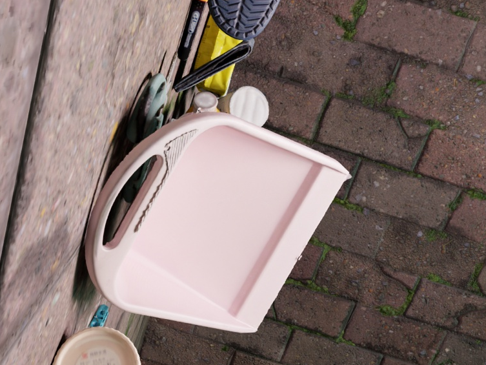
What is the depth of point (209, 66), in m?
0.814
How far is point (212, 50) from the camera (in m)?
1.044
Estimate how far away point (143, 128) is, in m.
0.587
